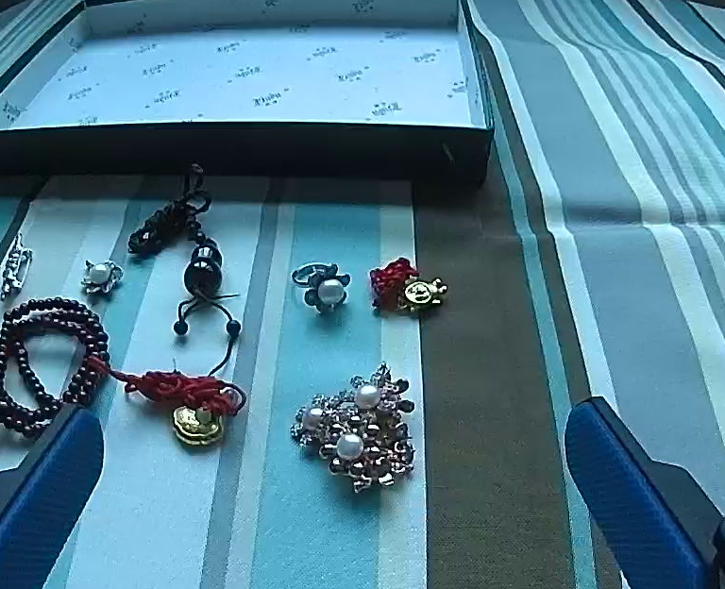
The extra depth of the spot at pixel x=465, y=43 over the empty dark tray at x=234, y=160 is seven centimetres.
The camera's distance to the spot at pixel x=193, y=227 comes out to twenty-seven centimetres.
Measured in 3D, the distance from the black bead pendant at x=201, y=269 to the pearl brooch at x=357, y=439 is ten centimetres.
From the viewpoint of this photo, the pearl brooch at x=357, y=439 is nineteen centimetres away.
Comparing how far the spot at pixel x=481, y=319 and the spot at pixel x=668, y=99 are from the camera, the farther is the spot at pixel x=668, y=99.
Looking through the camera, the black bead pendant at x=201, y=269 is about twenty-four centimetres away.
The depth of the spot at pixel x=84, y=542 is eighteen centimetres.
